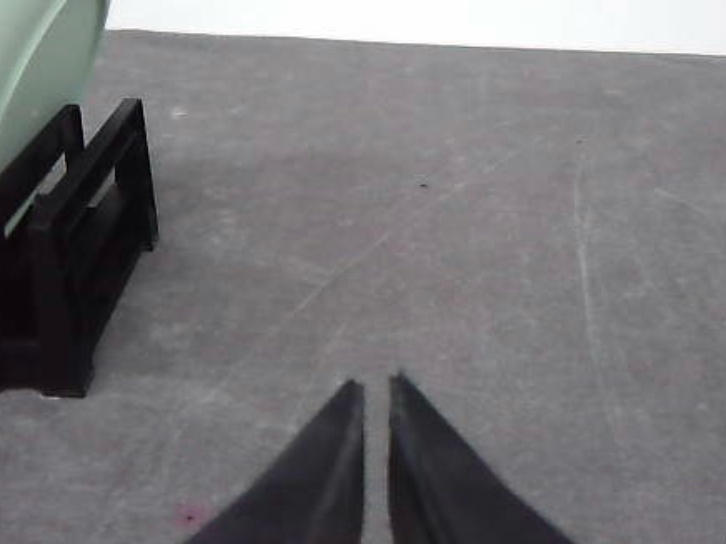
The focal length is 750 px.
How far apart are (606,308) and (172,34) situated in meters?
0.489

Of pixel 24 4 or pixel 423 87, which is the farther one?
pixel 423 87

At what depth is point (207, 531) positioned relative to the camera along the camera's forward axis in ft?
0.265

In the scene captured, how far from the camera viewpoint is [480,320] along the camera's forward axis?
13.70 inches

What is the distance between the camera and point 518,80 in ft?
2.032

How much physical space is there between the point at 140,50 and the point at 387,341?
42.6 cm

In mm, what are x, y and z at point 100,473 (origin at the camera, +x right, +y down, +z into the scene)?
(-90, 69, 268)

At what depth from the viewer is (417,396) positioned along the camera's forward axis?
0.120 m

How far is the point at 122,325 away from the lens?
0.335 m

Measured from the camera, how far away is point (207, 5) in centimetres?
66.8

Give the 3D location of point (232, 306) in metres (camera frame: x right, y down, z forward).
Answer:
(-0.060, 0.016, 0.349)

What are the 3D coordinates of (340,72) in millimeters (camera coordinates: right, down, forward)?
(-19, -167, 618)

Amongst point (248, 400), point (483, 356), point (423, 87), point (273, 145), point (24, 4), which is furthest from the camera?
point (423, 87)

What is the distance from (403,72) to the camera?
62.6 centimetres

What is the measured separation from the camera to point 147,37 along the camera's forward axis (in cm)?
66.4

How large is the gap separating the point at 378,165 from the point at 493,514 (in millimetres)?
405

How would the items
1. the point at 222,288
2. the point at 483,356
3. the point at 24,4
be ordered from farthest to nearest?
the point at 222,288, the point at 483,356, the point at 24,4

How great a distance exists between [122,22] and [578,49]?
0.420m

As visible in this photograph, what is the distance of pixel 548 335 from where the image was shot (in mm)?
340

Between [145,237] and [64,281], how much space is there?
0.368 feet

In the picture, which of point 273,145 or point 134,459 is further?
point 273,145

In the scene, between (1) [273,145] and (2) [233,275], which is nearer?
(2) [233,275]

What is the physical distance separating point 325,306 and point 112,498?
0.128 metres
